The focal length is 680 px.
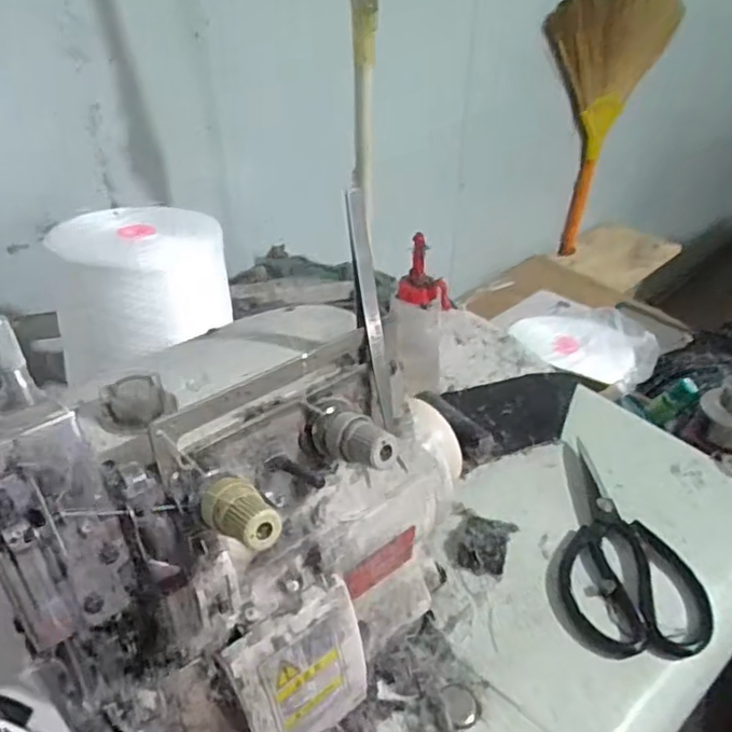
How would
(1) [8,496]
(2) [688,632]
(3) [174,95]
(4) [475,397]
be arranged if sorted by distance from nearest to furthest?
(1) [8,496] → (2) [688,632] → (4) [475,397] → (3) [174,95]

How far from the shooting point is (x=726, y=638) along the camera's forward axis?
0.453 metres

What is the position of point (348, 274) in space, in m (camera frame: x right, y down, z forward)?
(-0.018, -0.098, 0.717)

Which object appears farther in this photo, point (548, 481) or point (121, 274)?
point (548, 481)

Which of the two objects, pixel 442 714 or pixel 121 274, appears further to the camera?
pixel 121 274

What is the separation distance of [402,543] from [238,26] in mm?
586

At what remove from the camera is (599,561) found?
48.8cm

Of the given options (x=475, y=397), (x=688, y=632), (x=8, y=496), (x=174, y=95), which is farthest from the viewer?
(x=174, y=95)

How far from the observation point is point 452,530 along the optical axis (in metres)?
0.507

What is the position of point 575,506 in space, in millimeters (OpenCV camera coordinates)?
(164, 109, 531)

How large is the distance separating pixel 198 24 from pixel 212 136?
117mm

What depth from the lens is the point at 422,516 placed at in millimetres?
410

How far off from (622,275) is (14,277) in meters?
1.055

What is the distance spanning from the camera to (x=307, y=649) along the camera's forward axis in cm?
34.5

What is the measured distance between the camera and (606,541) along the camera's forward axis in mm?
501

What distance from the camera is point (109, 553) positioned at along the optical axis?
275 millimetres

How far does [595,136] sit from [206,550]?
3.942 ft

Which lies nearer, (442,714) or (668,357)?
(442,714)

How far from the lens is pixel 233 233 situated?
32.84 inches

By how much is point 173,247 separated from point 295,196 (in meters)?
0.370

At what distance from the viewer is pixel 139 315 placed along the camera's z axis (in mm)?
488

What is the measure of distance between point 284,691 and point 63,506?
0.157 meters

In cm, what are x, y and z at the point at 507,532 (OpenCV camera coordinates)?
(10.5, 12.3, 50.3)
